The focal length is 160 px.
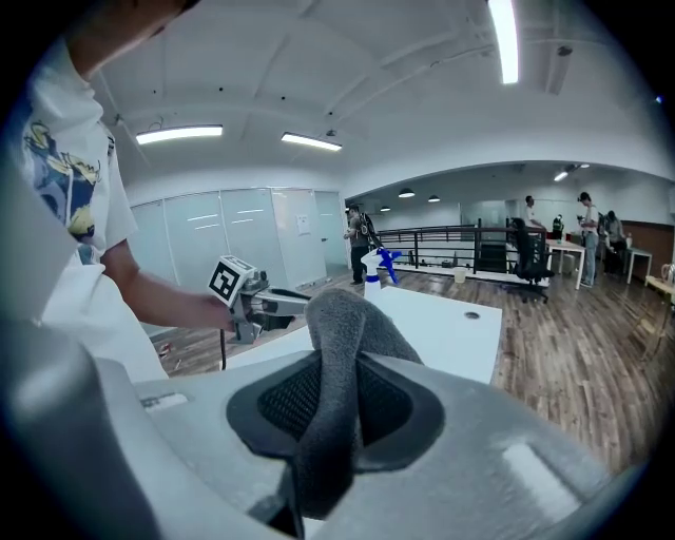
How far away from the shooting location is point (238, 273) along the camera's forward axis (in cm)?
24.2

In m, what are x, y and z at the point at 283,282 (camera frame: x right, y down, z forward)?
(-1.282, 0.252, 3.503)

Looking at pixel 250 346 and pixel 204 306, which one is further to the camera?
pixel 250 346

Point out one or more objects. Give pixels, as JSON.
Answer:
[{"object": "cloth", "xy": [349, 315]}]

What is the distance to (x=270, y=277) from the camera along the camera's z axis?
10.819ft

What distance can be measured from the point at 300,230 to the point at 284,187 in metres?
1.063

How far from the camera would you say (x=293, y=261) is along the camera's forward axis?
11.904ft

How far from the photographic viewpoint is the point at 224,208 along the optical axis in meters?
2.537

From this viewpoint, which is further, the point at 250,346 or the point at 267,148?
the point at 267,148

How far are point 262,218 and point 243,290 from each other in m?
3.355

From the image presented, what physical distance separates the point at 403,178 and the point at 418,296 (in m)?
3.275

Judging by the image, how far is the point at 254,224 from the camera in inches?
116.74

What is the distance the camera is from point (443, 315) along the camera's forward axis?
1.816 feet

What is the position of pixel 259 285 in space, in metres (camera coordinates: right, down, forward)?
(-0.150, 0.027, 0.281)

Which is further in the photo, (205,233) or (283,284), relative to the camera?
(283,284)

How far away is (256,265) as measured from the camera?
3.077m

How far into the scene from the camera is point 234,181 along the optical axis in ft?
8.486

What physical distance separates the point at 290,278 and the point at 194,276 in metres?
1.978
